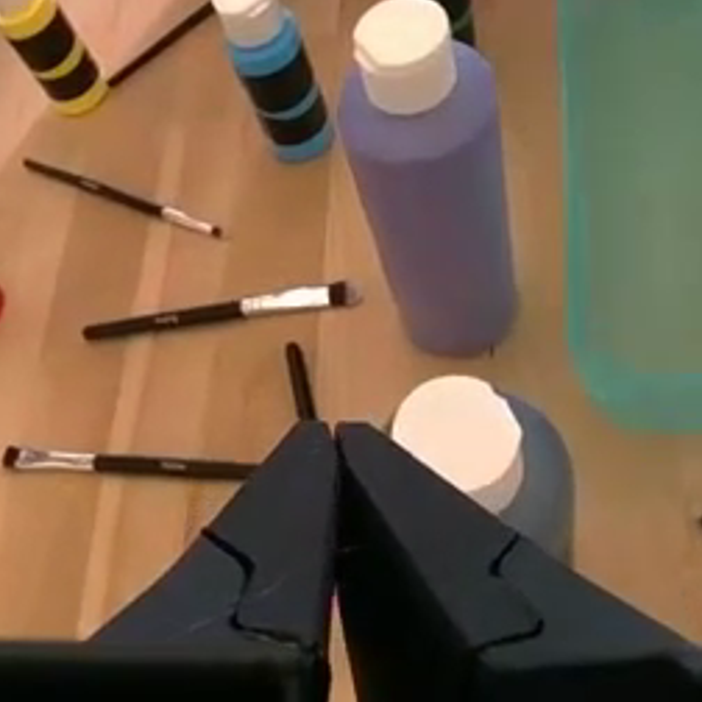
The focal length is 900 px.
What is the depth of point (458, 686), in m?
0.060
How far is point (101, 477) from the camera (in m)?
0.402
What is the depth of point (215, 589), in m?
0.065
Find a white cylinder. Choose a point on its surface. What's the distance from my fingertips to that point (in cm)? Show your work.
Where the fingertips would meet: pixel (326, 462), depth ~ 11.0 cm
White cylinder: pixel (405, 54), depth ~ 24.9 cm
Forward = object depth - fingertip depth = 24.9 - 11.0 = 13.9 cm
Right of the fingertips ~ 3.5 cm
Down from the fingertips ~ -8.8 cm
Straight-line distance = sqrt(forward**2 + right**2 + down**2) = sqrt(13.9**2 + 3.5**2 + (-8.8)**2) = 16.8 cm
